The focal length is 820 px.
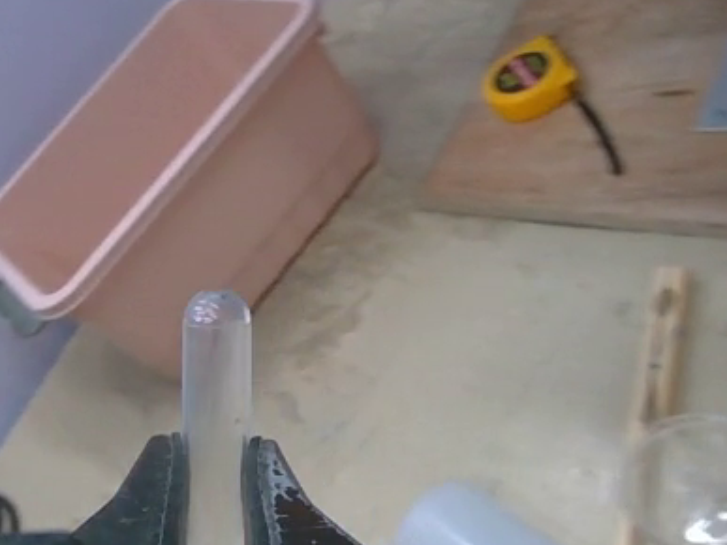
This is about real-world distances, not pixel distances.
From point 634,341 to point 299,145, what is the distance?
0.863 ft

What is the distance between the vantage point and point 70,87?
0.723 meters

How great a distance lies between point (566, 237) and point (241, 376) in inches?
15.93

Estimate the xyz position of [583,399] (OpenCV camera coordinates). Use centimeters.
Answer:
(11.2, 6.6, 45.2)

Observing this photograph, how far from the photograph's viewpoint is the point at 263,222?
23.29 inches

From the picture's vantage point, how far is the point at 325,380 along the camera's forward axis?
1.799ft

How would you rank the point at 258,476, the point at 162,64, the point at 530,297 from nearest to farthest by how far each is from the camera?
1. the point at 258,476
2. the point at 530,297
3. the point at 162,64

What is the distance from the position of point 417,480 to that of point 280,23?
1.132ft

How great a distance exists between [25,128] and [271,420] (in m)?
0.361

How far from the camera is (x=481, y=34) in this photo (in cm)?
68.6

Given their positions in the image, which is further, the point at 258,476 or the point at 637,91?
the point at 637,91

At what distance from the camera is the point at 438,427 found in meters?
0.485

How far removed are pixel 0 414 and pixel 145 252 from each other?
0.980 ft

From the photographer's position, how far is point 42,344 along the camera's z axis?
73.2cm

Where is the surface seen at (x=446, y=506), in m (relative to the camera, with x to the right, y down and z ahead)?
(0.037, 0.109, 0.393)

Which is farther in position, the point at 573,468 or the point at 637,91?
the point at 637,91

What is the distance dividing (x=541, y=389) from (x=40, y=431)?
0.434 metres

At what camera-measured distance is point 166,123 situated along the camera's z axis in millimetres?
713

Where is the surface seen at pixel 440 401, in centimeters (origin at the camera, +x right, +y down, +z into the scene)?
(4.3, 7.5, 49.4)

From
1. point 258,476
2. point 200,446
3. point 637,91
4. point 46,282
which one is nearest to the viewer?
point 258,476

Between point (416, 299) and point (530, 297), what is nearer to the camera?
point (530, 297)

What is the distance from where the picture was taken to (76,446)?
638mm

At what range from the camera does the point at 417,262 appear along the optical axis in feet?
1.869
